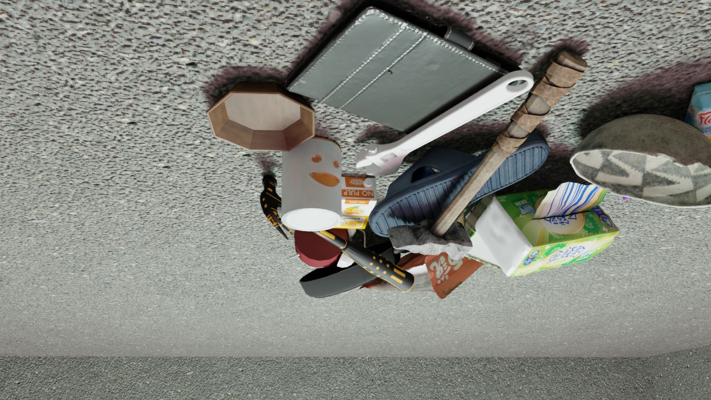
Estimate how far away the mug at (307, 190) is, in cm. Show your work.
Edges: (313, 137), (312, 232)
Actual span across the view ≈ 12.8 cm
Span in pixels = √((313 - 312)² + (232 - 137)²) = 95 px
Focal length ≈ 510 px
Depth = focal length · actual span / span in pixels = 510 · 12.8 / 95 = 68.7 cm
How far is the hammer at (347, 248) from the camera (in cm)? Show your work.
Edges: (263, 185), (410, 290)
Actual span across the view ≈ 28.4 cm
Span in pixels = √((410 - 263)² + (290 - 185)²) = 181 px
Depth = focal length · actual span / span in pixels = 510 · 28.4 / 181 = 80.0 cm
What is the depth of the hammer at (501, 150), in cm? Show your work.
Edges: (576, 56), (434, 234)
Actual span across the view ≈ 27.9 cm
Span in pixels = √((576 - 434)² + (234 - 56)²) = 228 px
Depth = focal length · actual span / span in pixels = 510 · 27.9 / 228 = 62.4 cm
